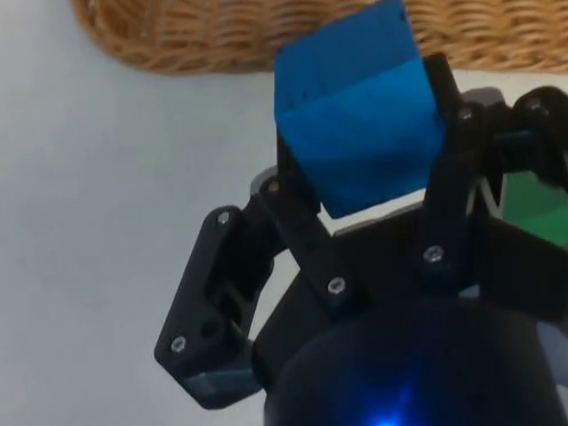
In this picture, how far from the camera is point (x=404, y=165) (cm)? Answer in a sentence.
Its depth is about 19.9 cm.

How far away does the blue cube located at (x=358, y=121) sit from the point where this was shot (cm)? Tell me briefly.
Looks like 19.1 cm.

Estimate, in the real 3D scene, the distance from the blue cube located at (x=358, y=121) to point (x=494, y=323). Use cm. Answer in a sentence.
They're about 8.8 cm apart.

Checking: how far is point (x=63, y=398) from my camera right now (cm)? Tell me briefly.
56.7 cm, roughly.

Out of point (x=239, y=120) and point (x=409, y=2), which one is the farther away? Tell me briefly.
Farther: point (x=239, y=120)

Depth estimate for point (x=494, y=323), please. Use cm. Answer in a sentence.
Point (x=494, y=323) sits about 11.6 cm away.

